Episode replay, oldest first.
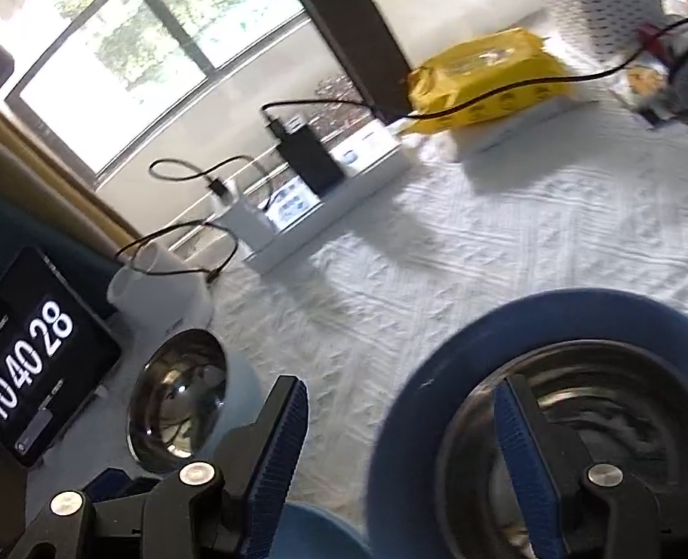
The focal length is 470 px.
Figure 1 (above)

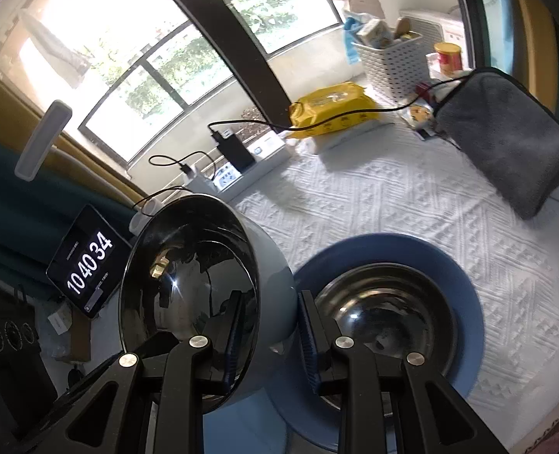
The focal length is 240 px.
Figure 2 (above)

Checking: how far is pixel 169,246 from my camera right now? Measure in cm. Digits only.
15.4

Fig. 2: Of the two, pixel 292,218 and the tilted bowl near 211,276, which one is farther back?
pixel 292,218

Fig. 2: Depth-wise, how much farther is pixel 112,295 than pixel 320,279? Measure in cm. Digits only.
25.6

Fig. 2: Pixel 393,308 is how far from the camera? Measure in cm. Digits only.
16.3

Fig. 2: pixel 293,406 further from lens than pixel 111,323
no

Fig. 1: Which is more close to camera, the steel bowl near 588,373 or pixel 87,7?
steel bowl near 588,373

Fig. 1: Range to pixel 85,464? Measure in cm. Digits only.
44.4

